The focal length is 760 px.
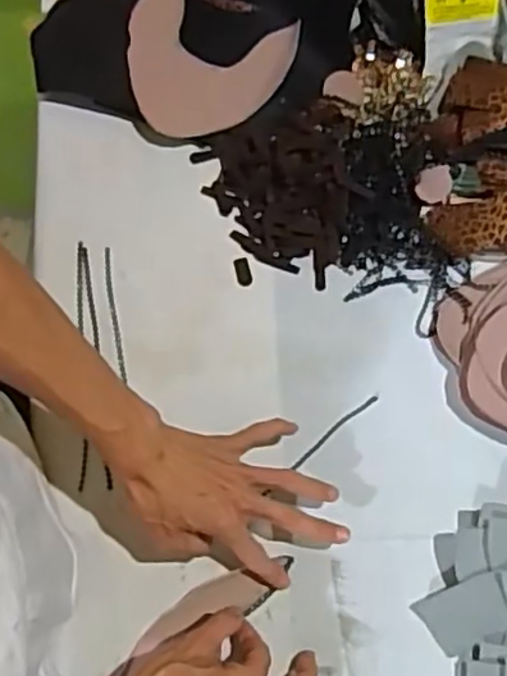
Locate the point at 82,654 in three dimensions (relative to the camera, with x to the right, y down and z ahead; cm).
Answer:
(-13.7, 25.4, 60.4)

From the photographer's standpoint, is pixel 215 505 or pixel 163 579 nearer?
pixel 215 505

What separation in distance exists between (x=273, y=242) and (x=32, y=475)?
30.4 cm

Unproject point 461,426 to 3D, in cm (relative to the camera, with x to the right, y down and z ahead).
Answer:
(18.2, 7.8, 67.7)

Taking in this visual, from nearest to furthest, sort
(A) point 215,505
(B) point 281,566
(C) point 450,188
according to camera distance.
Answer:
(A) point 215,505 < (B) point 281,566 < (C) point 450,188

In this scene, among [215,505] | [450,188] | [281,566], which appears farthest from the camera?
[450,188]

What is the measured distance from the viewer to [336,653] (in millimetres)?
611

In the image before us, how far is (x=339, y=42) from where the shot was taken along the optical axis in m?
0.769

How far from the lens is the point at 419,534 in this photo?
0.642m

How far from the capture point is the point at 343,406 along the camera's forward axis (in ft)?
2.234

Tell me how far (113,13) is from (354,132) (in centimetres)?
27.3

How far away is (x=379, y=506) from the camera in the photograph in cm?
65.3

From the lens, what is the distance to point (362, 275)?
28.28 inches

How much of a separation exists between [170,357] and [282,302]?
116mm

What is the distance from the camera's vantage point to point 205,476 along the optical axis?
56.2cm

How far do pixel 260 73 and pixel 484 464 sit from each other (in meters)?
0.432

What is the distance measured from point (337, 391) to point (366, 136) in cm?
24.5

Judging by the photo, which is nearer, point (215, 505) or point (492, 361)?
point (215, 505)

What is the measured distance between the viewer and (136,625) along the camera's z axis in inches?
24.22

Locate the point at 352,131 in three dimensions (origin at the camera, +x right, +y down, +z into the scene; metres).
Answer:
(0.095, -0.199, 0.746)

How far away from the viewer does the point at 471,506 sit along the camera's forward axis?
65.0cm

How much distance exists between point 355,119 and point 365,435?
309mm

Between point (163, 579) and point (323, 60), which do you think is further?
point (323, 60)
